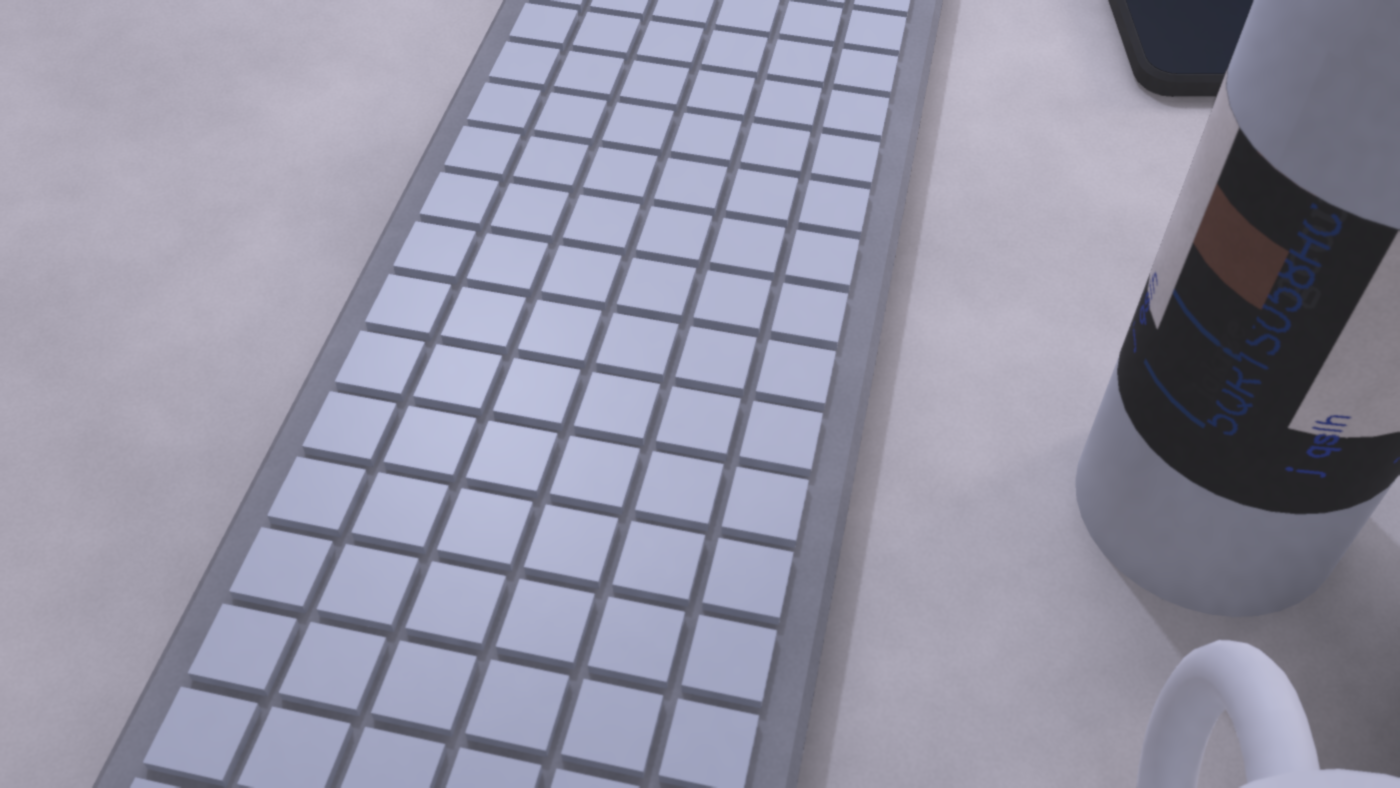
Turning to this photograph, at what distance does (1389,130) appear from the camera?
20.1 cm

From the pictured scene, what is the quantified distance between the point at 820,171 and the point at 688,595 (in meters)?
0.133

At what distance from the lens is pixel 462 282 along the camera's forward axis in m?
0.341

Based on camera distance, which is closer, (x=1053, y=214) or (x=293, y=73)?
(x=1053, y=214)

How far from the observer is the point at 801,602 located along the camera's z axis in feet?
0.936

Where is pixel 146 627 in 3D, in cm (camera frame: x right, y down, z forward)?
(-11.9, 5.0, 29.6)

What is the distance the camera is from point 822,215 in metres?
0.353

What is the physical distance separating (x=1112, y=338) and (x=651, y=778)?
16.9 centimetres

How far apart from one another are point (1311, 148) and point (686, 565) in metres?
0.143

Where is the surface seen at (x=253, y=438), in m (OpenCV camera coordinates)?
(-0.106, 0.011, 0.328)

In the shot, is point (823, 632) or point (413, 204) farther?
point (413, 204)

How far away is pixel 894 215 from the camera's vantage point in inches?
14.08

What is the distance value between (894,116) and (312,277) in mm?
164

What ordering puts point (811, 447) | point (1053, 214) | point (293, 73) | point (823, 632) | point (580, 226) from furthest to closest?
point (293, 73) → point (1053, 214) → point (580, 226) → point (811, 447) → point (823, 632)

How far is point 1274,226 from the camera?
0.225 metres

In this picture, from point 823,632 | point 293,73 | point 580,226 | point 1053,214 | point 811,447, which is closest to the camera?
point 823,632

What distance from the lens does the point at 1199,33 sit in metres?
0.417

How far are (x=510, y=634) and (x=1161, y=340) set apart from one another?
0.140 meters

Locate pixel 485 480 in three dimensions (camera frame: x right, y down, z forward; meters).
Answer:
(-0.047, 0.019, 0.300)

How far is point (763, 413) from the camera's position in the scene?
31.2cm

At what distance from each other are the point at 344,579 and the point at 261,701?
0.029 metres

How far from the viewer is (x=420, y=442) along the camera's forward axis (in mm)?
306

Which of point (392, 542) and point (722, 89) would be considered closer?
point (392, 542)
